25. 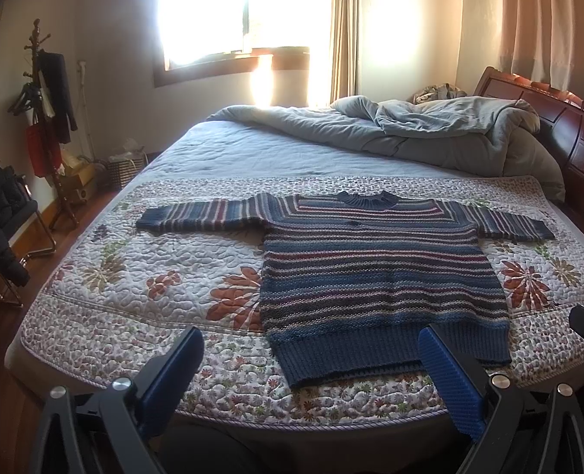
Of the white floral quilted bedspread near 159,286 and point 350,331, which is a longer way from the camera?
The white floral quilted bedspread near 159,286
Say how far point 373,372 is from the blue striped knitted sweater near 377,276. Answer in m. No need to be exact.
0.20 metres
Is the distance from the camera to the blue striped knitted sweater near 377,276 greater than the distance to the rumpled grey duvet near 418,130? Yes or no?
No
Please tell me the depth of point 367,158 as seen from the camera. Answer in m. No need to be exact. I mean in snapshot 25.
1.10 metres
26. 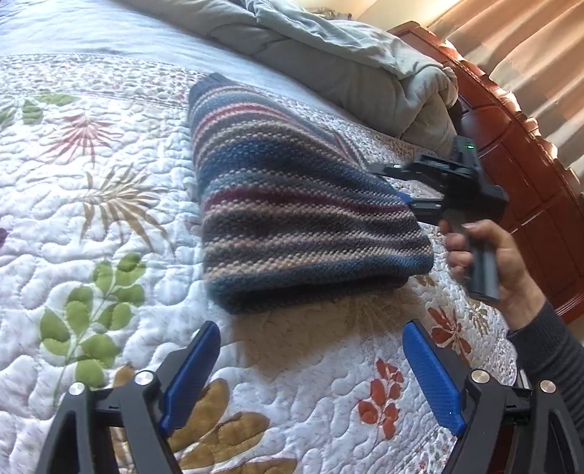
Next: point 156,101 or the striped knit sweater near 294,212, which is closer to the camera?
The striped knit sweater near 294,212
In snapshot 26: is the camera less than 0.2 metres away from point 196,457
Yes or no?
Yes
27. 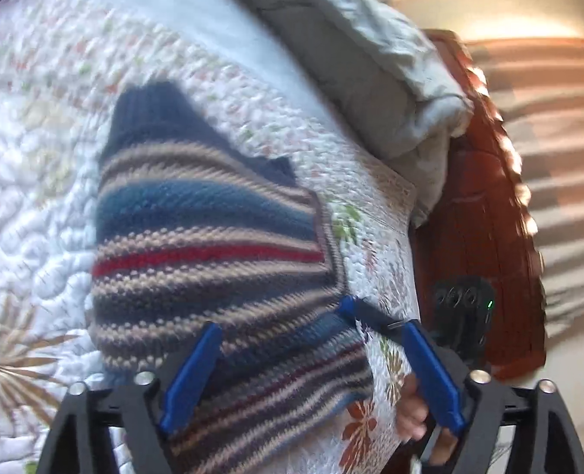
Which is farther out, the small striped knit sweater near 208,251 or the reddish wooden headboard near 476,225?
The reddish wooden headboard
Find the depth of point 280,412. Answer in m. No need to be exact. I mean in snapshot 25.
0.31 metres
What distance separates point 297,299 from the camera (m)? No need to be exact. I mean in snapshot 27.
0.19 metres
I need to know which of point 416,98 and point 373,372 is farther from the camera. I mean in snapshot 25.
Point 416,98
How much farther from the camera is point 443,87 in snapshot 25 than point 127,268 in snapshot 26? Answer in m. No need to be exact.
1.50 metres
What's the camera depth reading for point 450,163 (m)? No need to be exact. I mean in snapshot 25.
0.96 metres
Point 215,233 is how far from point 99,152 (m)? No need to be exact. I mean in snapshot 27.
0.12 metres
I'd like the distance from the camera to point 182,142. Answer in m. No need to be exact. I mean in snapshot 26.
0.27 metres
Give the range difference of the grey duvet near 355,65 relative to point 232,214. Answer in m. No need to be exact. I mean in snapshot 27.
0.32 metres
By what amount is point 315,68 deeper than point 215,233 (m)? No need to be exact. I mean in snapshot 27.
0.34 metres
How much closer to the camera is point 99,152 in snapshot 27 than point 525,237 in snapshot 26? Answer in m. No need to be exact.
0.58 metres
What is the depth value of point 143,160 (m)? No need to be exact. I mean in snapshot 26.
0.23 metres
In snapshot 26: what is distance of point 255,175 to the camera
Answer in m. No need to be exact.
0.18 metres
